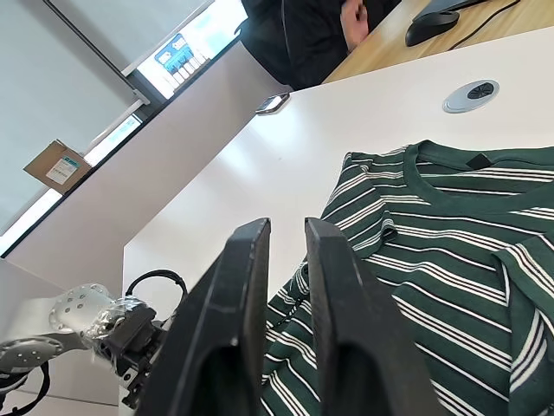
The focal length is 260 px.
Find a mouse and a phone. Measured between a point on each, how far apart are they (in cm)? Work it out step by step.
Mouse: pixel (429, 25), depth ≈ 48.5 cm
Phone: pixel (273, 103), depth ≈ 80.9 cm
Difference across the image ≈ 29.8 cm
Depth difference = 80.9 - 48.5 = 32.4 cm
Distance = √(difference across the image² + depth difference²) = √(29.8² + 32.4²) = 44.0 cm
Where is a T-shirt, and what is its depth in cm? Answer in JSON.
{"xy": [456, 236], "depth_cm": 21.0}
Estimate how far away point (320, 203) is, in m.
0.36
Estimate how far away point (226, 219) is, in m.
0.51
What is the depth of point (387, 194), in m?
0.29
